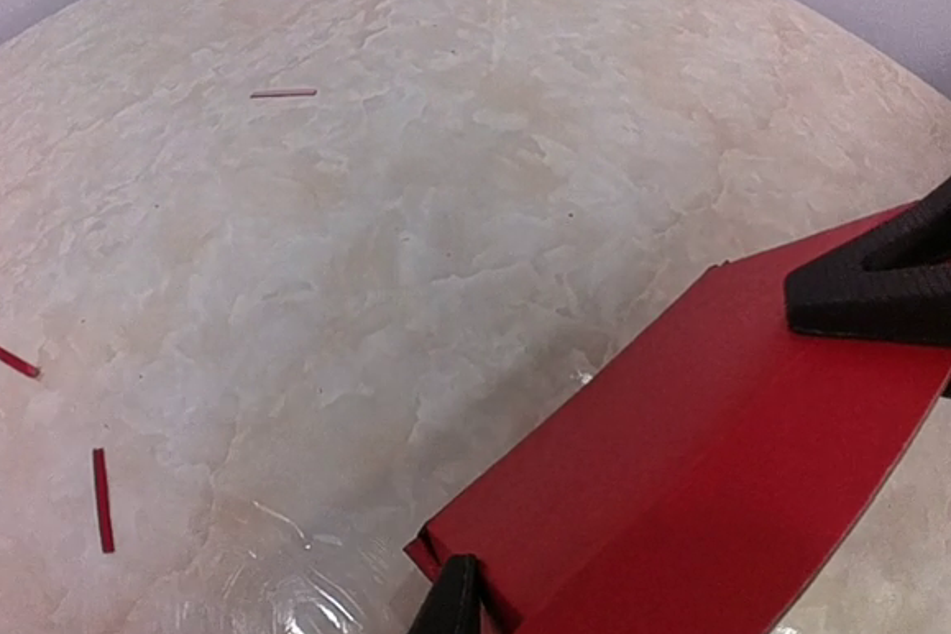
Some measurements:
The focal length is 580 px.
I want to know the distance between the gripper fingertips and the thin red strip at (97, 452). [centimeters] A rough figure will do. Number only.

15

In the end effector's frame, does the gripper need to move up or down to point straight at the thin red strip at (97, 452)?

down

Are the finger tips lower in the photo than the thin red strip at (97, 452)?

yes

